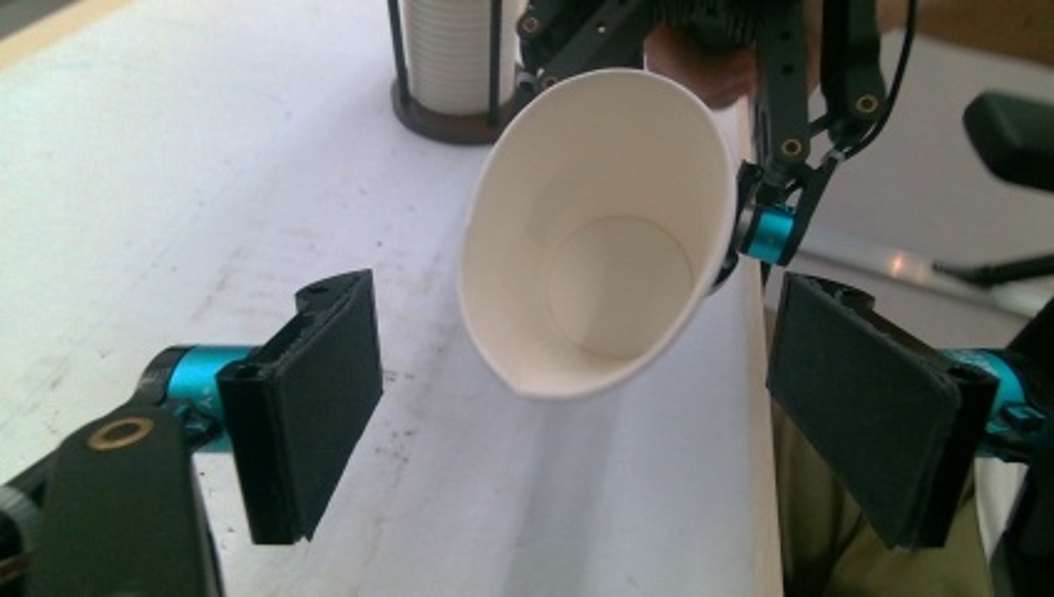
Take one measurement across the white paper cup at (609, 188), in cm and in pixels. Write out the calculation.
Real size ≈ 7.7 cm
Endpoints: (557, 397), (638, 74)
Size in the image = √((638 − 557)² + (397 − 74)²) = 333 px
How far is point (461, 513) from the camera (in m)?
0.208
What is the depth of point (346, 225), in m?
0.301
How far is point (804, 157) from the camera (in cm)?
14.8
